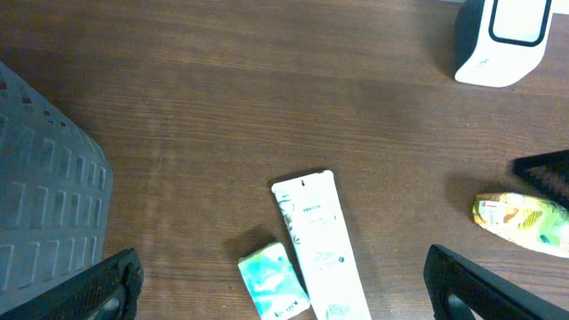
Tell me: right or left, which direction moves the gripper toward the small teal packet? left
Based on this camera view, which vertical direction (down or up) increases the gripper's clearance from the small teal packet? up
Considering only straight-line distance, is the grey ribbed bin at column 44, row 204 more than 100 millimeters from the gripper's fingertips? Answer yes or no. yes
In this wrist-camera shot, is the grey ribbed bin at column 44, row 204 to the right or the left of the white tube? left
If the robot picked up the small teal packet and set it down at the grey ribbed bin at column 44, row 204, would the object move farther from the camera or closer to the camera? closer
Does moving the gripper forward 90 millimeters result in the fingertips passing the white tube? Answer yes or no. no
